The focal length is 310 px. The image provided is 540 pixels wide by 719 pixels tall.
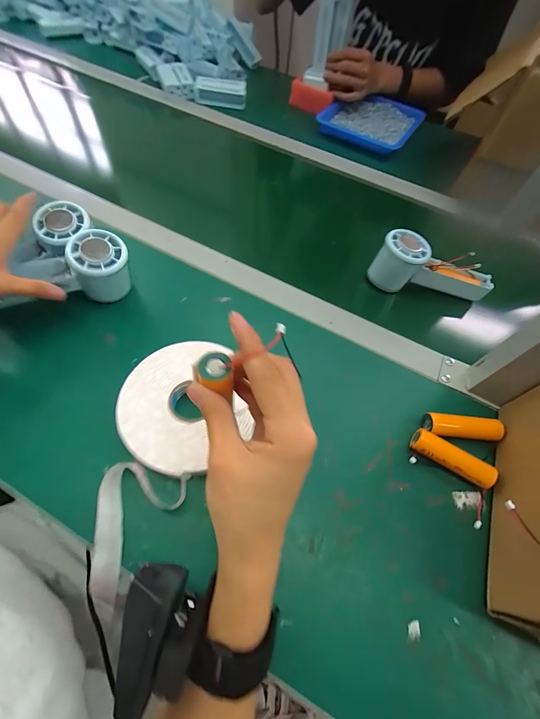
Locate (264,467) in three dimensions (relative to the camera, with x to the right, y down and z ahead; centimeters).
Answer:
(-0.3, 5.7, 16.5)

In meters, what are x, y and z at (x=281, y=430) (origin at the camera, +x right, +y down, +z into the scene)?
(0.006, 0.038, 0.166)

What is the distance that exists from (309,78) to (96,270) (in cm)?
63.5

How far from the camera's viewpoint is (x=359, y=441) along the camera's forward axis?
1.038ft

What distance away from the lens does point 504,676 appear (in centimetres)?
23.7

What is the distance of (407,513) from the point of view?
0.926ft

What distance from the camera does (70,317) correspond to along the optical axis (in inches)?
13.33

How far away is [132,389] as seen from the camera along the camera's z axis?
28.9cm

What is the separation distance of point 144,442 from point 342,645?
0.711ft

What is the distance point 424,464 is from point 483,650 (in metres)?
0.135

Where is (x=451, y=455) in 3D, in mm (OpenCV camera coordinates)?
(167, 89, 295)

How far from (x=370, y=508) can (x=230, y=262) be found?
1.070 ft

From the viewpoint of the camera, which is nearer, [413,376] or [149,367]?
[149,367]

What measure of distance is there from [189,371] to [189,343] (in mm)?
32

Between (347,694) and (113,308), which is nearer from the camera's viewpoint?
(347,694)

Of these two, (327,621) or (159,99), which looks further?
(159,99)

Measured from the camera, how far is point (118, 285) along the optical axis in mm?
346

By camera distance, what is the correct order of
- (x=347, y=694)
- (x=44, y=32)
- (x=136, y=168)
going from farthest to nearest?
(x=136, y=168)
(x=44, y=32)
(x=347, y=694)

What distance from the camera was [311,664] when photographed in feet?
0.728

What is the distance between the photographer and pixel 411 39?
663 millimetres

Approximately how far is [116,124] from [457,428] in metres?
1.252

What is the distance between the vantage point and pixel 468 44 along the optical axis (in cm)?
70.5

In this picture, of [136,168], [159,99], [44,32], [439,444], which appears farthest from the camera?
[136,168]
